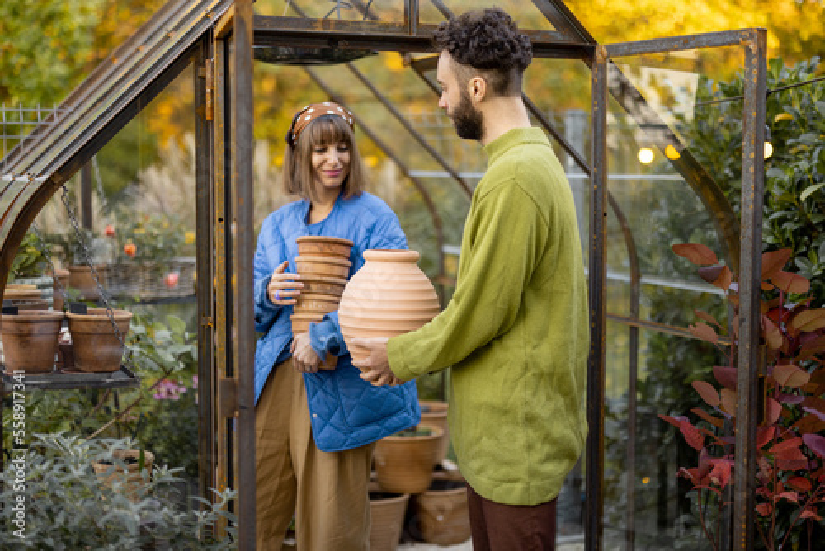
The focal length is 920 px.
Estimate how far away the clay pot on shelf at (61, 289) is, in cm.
285.2
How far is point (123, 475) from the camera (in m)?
2.45
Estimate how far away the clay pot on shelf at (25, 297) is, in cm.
276.0
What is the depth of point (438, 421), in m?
4.61
